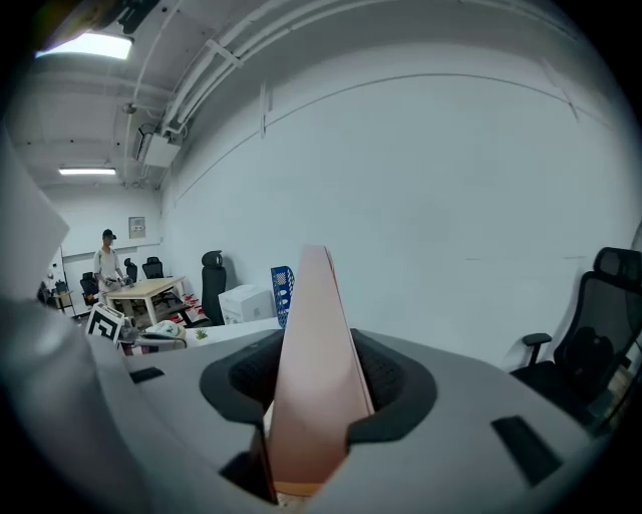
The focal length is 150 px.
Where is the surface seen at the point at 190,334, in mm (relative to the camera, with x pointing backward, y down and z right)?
(-593, 418, -681)

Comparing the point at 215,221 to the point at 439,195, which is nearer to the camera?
the point at 439,195

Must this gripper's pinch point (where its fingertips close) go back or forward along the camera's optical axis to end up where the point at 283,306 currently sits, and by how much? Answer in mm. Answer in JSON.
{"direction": "forward", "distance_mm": 625}

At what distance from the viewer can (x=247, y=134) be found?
1.073m

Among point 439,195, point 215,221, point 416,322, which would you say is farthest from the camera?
point 215,221

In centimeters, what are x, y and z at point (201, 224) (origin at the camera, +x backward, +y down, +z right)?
(-160.4, -38.7, -150.0)

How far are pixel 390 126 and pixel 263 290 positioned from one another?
1328mm

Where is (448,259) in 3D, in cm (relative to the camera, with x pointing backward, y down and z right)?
(-60.1, 2.2, 62.0)

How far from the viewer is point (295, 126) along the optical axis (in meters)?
0.863

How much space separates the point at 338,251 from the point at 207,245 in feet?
5.347

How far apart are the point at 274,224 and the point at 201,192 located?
140.8 centimetres

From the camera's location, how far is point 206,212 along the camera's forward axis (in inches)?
59.51

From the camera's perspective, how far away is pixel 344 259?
0.846 m

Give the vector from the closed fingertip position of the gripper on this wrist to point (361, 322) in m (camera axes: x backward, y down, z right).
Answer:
(-0.738, 0.352, 0.255)

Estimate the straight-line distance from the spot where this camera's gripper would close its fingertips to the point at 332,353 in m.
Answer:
0.035

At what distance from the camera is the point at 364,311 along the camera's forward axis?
82.8 cm

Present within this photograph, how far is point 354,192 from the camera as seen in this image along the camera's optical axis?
0.770m

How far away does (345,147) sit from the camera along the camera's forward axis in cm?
74.8

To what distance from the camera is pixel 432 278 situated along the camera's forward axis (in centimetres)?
64.6

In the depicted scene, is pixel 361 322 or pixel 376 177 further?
pixel 361 322

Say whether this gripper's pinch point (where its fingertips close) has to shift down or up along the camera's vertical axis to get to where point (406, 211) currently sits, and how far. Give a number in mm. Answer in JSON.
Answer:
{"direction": "up", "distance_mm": 267}

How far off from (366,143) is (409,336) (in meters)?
1.101

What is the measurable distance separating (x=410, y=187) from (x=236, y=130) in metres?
1.662

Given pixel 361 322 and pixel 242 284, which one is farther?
pixel 242 284

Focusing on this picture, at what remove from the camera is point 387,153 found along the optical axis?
0.659 meters

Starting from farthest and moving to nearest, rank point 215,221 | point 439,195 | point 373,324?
point 215,221
point 373,324
point 439,195

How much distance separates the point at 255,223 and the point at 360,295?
937 millimetres
